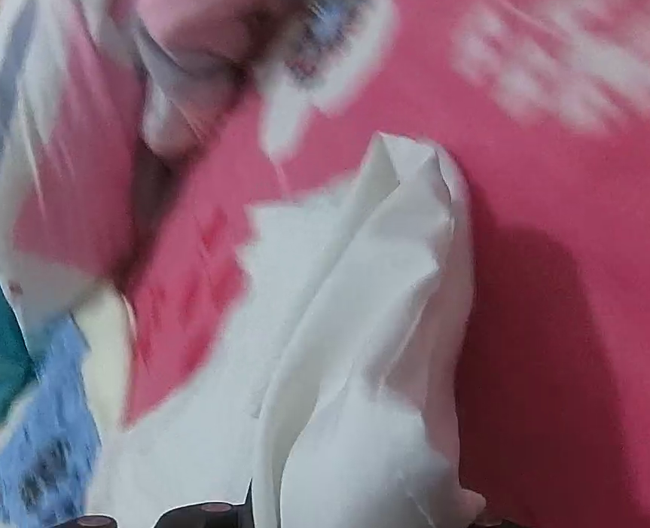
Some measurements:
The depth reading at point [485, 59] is 225 millimetres.
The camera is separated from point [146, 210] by 705 millimetres.
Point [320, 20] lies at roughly 447 millimetres from the camera.
